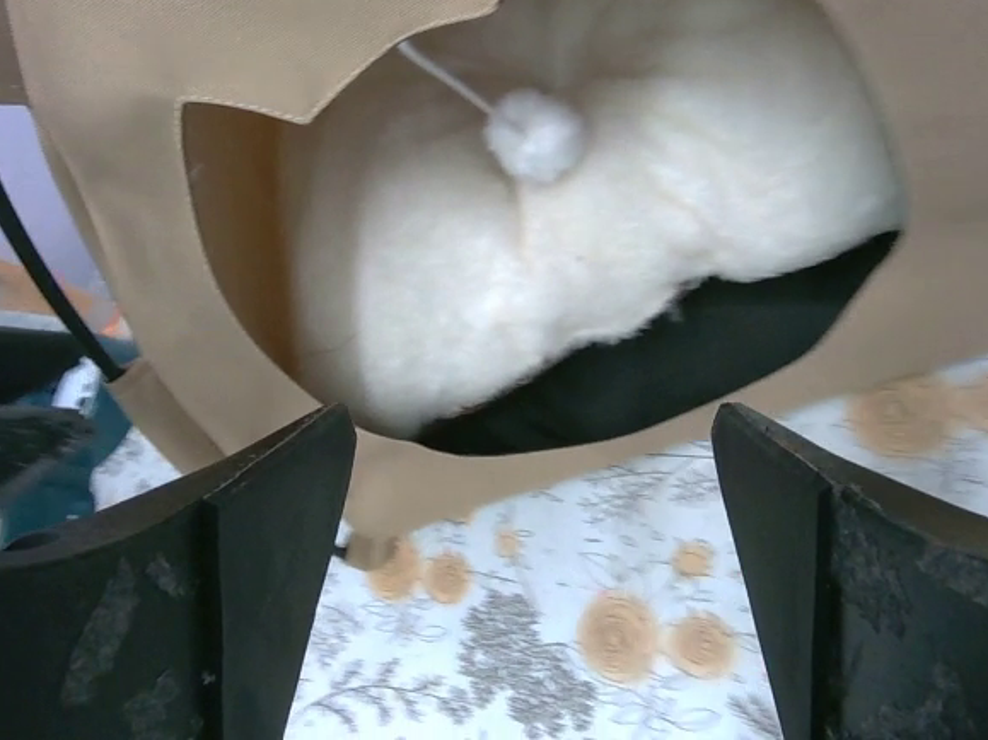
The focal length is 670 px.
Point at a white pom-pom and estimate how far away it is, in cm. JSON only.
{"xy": [534, 133], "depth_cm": 30.7}
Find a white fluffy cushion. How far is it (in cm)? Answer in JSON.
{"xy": [451, 278], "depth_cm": 32.7}
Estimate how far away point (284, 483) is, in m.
0.111
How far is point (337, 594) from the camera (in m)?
0.414
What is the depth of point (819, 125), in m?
0.247
